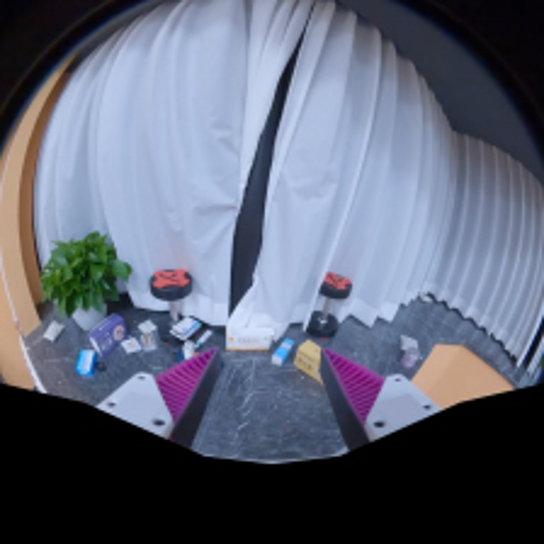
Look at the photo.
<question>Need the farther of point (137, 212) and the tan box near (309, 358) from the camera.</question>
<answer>the tan box near (309, 358)</answer>
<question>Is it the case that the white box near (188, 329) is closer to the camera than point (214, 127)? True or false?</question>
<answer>false</answer>
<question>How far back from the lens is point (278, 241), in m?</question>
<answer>0.69 m</answer>
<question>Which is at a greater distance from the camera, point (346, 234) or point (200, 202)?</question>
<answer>point (346, 234)</answer>
